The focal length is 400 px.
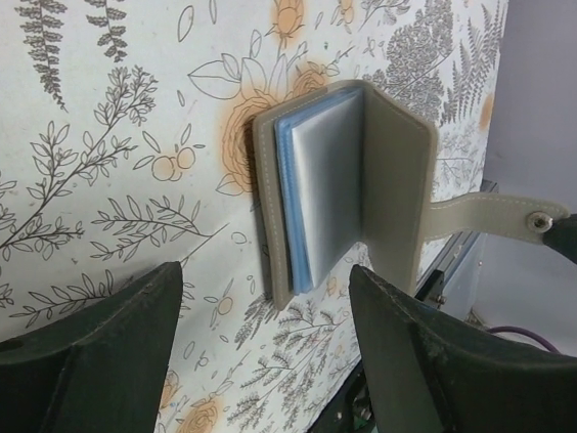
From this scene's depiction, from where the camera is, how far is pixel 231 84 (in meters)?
0.157

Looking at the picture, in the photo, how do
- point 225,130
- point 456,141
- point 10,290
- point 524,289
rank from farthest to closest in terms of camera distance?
1. point 524,289
2. point 456,141
3. point 225,130
4. point 10,290

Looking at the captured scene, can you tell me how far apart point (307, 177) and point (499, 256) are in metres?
0.549

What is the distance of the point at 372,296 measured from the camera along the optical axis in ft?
0.378

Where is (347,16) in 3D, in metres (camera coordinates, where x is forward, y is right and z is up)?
(0.204, 0.030, 0.101)

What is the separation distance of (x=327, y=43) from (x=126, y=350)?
0.552ft

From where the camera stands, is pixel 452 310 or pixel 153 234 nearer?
pixel 153 234

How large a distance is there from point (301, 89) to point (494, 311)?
2.118 feet

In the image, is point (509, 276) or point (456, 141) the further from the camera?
point (509, 276)

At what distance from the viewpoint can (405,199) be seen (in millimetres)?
199

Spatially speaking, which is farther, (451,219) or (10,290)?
(451,219)

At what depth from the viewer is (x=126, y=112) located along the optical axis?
0.125 meters

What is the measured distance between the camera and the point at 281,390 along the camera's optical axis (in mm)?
254

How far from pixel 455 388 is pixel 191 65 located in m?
0.126

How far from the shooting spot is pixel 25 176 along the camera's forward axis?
0.351 ft

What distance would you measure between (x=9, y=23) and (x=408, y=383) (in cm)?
12.7

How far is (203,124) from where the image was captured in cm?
15.1

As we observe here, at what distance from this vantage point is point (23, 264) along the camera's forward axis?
11.2 cm

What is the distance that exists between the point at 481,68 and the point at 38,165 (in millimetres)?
404

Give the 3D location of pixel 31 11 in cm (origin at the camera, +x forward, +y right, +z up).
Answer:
(9.9, -6.5, 5.2)

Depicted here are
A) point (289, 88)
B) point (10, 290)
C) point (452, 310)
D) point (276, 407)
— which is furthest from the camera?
point (452, 310)

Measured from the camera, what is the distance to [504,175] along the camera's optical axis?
1.833 ft

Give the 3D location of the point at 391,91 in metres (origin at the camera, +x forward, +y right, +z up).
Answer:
(0.263, 0.066, 0.080)
